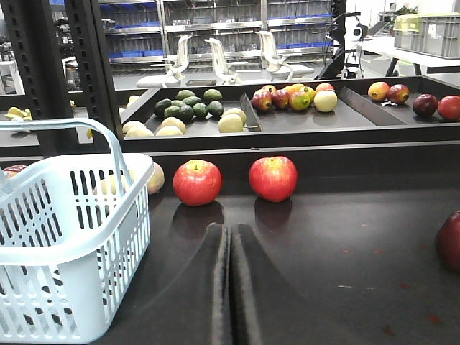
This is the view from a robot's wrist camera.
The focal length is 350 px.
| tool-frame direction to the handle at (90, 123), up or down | Down. |
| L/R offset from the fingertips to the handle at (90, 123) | Left 15.6 centimetres. |
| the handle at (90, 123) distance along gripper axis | 30.2 centimetres. |
